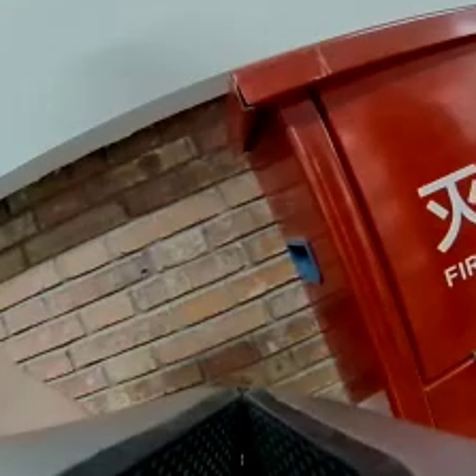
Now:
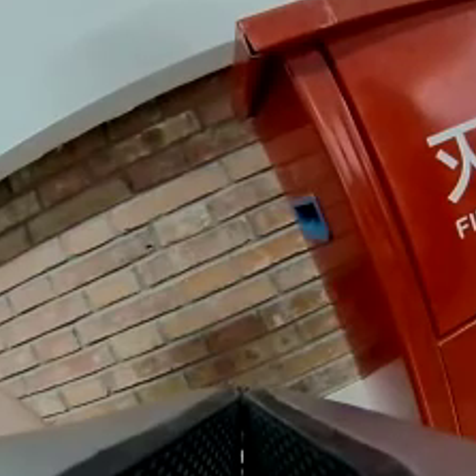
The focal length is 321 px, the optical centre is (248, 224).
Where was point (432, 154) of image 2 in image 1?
[422, 205]
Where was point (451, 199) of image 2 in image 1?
[440, 249]
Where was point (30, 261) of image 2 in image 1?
[26, 282]
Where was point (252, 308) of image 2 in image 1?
[246, 334]
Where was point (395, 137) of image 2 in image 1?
[387, 188]
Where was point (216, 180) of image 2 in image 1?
[213, 206]
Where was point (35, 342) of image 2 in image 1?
[29, 363]
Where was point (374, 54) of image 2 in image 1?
[366, 104]
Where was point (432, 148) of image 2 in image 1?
[422, 199]
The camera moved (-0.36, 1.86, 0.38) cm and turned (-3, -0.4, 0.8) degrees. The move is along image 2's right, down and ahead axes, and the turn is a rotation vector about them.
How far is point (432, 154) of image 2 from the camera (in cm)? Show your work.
In image 1: (422, 205)
Lens distortion: too large to triangulate
Depth by eye ~ 17.3 cm
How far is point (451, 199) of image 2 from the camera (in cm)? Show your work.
In image 1: (440, 249)
Lens distortion: too large to triangulate
Depth by eye ~ 17.5 cm
